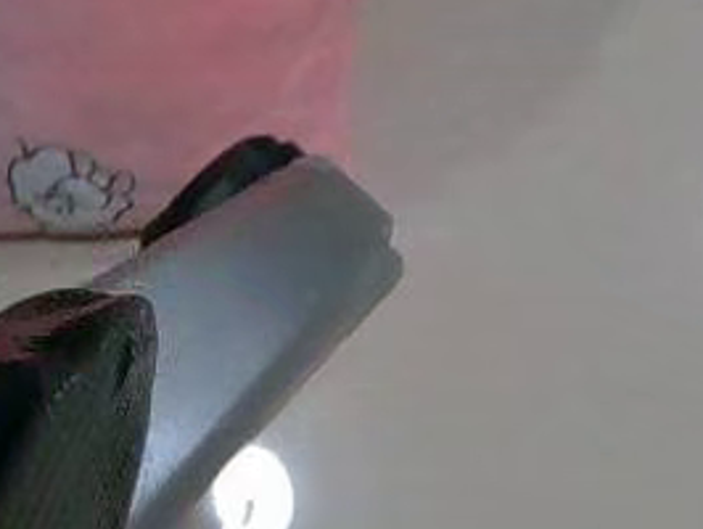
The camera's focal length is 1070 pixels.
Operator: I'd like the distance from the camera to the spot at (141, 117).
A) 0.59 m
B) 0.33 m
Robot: A
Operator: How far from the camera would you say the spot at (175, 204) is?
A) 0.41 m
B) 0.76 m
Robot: A
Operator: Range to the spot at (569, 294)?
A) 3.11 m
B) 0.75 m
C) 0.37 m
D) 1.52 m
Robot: B
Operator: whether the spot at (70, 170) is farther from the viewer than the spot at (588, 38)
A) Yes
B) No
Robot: B
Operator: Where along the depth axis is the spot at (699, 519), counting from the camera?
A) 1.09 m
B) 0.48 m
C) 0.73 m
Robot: C
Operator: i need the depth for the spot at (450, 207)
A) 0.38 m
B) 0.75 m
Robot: B
